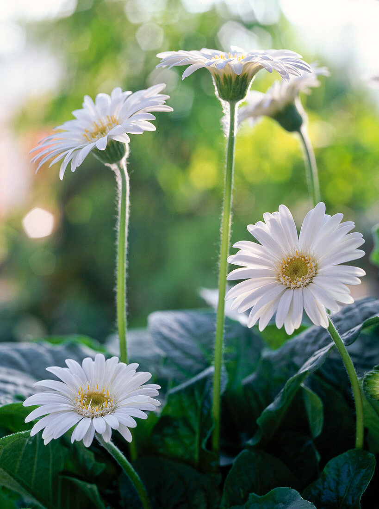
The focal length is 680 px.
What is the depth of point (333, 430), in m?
0.47
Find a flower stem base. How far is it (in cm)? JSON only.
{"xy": [353, 383], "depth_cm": 38.8}
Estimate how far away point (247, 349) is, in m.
0.54
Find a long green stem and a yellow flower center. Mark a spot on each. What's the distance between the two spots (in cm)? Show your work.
Long green stem: at (222, 275), depth: about 41.4 cm
Yellow flower center: at (93, 401), depth: about 38.5 cm
Gap in the image plane: about 10.3 cm
Depth gap = 41.4 - 38.5 = 2.9 cm
Straight-line distance = sqrt(gap in the image plane^2 + depth gap^2) = sqrt(10.3^2 + 2.9^2) = 10.7 cm
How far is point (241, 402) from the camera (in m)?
0.51
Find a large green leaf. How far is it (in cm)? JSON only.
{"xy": [299, 365], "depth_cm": 46.8}
